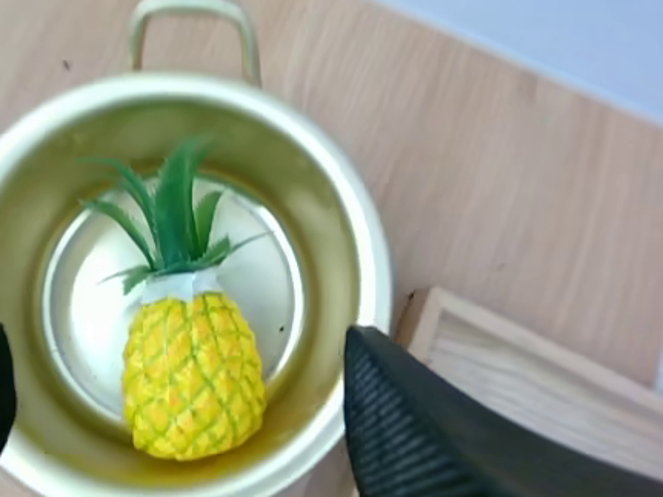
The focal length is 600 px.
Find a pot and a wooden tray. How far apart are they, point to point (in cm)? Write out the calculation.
Pot: at (23, 260), depth ≈ 25.3 cm
Wooden tray: at (529, 379), depth ≈ 28.6 cm
Gap across the image ≈ 24.0 cm
Depth gap = 28.6 - 25.3 = 3.3 cm
Straight-line distance = √(gap across the image² + depth gap²) = √(24.0² + 3.3²) = 24.2 cm
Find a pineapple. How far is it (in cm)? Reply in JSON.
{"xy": [191, 376], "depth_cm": 22.0}
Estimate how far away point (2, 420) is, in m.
0.11
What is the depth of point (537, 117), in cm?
34.5
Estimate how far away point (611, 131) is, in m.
0.34
